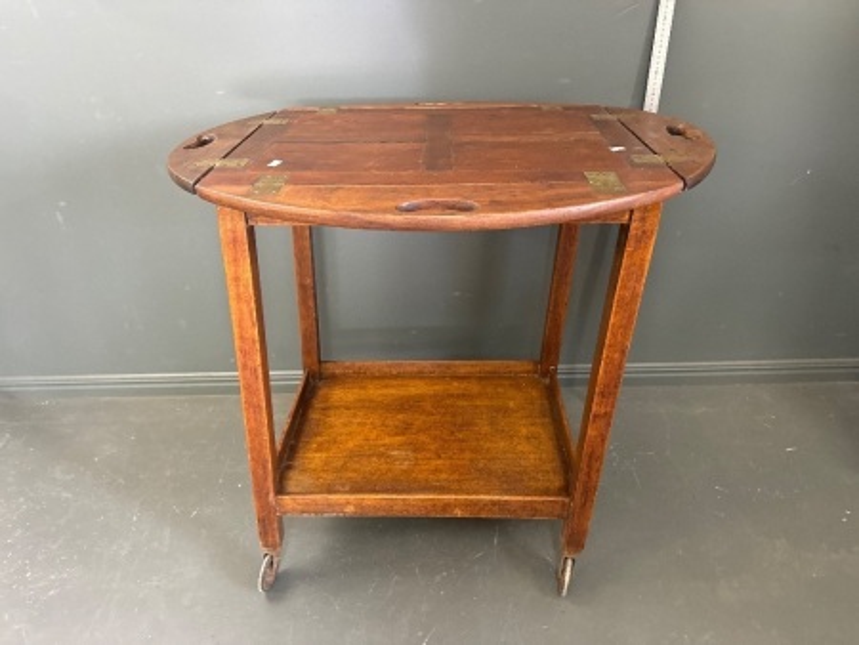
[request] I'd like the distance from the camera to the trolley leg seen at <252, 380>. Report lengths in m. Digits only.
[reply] 1.32
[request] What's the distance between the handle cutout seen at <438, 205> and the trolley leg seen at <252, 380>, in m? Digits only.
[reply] 0.44
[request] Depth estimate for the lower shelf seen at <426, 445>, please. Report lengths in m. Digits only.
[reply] 1.58
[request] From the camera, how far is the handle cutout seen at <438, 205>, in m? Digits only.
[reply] 1.10
